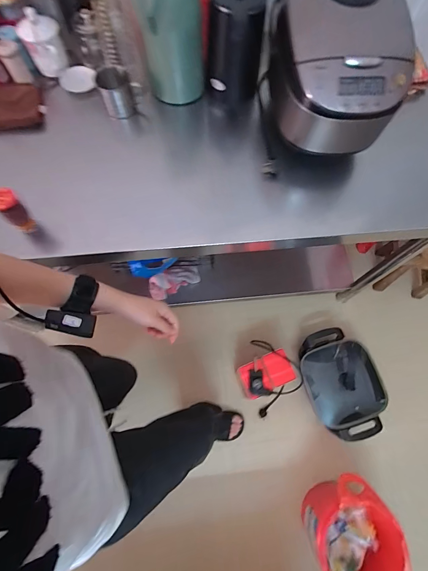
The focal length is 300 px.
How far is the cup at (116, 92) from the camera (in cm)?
73.4
